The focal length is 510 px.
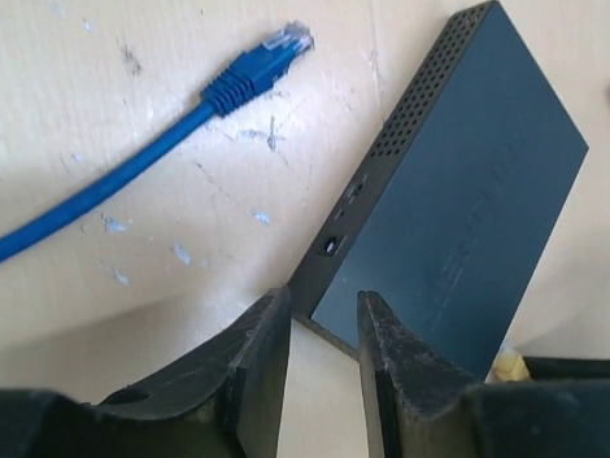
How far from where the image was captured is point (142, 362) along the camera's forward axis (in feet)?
0.550

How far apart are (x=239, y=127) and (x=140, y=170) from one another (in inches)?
1.51

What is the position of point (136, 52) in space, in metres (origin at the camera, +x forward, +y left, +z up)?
(0.163, 0.052, 0.055)

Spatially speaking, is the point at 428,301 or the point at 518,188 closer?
the point at 428,301

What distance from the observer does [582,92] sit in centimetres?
29.0

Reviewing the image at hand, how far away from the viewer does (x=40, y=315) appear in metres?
0.152

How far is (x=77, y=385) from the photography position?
0.518 feet

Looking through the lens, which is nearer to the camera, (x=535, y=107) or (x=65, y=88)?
(x=65, y=88)

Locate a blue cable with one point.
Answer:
(81, 197)

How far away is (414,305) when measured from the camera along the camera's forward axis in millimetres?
195

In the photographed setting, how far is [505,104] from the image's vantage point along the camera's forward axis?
0.716ft

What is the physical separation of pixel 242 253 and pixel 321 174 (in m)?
0.045

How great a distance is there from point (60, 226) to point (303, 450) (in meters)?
0.124

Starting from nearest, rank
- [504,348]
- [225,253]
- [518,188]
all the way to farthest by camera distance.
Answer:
[225,253]
[518,188]
[504,348]

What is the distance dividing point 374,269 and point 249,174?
56mm

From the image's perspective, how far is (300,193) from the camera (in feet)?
0.640

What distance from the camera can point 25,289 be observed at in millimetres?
150

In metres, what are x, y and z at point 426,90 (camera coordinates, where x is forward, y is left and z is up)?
(0.207, -0.050, 0.057)
